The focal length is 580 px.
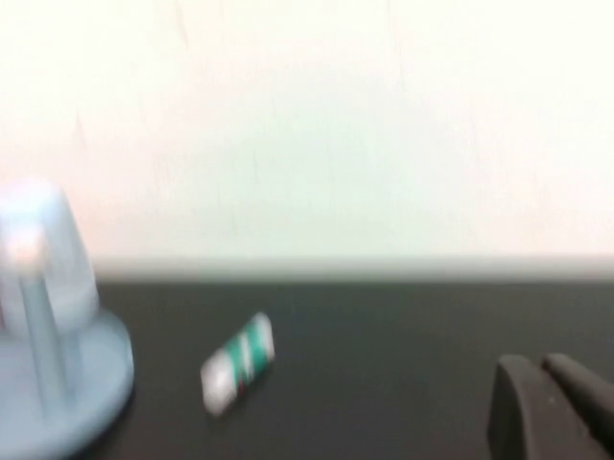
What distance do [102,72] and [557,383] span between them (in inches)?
21.15

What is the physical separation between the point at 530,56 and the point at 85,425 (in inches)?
19.35

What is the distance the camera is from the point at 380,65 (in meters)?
0.546

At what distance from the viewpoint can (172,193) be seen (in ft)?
1.971

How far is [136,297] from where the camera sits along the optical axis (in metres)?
0.570

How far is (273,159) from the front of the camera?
1.919 ft

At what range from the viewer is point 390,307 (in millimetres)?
571

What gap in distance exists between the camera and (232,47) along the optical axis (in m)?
0.540

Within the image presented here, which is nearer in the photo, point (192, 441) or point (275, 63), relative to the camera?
point (192, 441)

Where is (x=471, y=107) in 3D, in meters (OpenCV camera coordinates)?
(0.166, -0.125, 0.562)

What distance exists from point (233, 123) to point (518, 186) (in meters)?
0.297

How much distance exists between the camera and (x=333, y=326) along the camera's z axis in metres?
0.541

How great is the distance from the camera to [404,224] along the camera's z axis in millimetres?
613

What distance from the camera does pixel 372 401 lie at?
458 mm

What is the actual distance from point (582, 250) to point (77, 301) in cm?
51.3

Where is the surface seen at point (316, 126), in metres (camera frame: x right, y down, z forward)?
(0.016, -0.109, 0.570)

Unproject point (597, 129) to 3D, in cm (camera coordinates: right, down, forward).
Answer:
(29.2, -10.5, 57.3)

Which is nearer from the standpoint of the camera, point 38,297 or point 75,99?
point 38,297

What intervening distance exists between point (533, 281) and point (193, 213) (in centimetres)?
37.0

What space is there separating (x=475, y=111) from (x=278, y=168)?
0.199 m
